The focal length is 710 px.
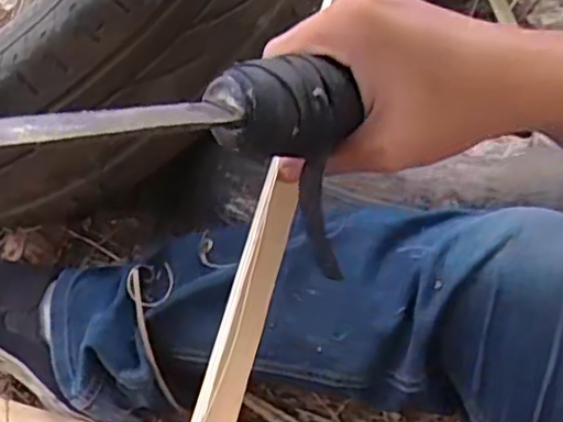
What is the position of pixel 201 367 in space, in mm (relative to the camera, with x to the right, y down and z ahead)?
(-69, 133, 598)

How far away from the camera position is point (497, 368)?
501 mm

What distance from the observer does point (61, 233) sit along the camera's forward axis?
79.7cm

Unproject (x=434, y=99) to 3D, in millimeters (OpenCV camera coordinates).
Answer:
(64, -48, 322)

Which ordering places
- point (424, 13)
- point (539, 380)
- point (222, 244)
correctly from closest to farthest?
point (424, 13), point (539, 380), point (222, 244)

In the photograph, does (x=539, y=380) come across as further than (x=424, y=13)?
Yes

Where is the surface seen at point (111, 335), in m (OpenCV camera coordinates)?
(-0.143, 0.105, 0.580)

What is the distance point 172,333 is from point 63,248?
0.27 metres

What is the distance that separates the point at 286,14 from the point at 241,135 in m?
0.37

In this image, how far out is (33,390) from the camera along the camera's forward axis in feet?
2.17

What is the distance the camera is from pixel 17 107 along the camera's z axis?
553 mm

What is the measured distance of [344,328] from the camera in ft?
1.76

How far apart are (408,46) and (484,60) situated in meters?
0.04

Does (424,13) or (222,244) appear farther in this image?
(222,244)

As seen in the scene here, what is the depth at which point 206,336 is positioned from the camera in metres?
0.59

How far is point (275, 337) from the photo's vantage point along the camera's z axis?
1.830ft

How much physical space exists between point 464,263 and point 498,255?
2.1cm

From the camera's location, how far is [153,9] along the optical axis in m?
0.53

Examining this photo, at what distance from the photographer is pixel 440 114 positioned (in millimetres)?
323

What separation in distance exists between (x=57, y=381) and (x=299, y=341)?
0.23m

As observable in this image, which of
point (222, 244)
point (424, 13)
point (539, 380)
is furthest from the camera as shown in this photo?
point (222, 244)

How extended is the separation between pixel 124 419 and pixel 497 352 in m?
0.32
